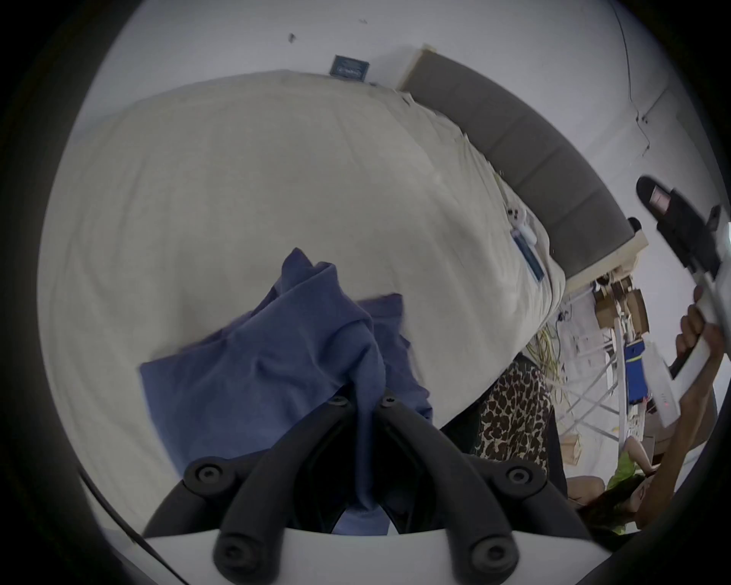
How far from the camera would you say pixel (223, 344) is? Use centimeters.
16.1 centimeters

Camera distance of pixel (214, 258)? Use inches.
7.6 inches

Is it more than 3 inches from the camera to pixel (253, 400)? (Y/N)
Y

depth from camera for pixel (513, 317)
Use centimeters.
34.5 centimeters

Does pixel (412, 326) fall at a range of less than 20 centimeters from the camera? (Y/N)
N

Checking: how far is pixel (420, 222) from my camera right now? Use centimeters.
33.3 centimeters

